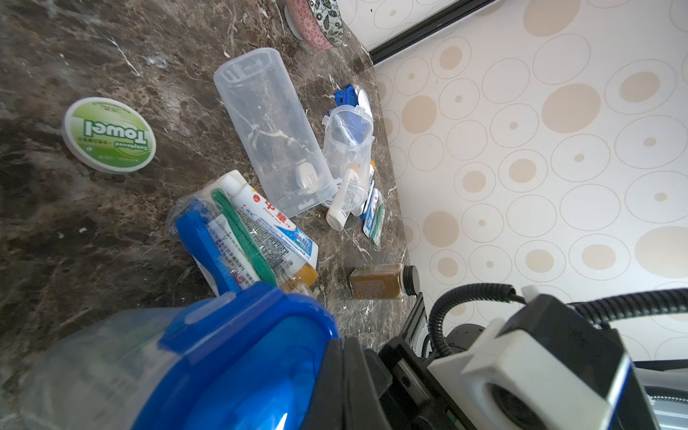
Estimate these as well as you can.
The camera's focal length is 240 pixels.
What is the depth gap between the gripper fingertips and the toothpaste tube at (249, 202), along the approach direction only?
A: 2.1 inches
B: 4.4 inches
B
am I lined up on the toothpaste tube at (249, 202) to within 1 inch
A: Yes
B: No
B
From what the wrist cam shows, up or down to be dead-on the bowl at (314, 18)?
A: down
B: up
B
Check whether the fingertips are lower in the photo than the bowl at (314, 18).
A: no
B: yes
B
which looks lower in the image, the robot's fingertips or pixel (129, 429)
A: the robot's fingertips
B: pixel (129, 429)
B
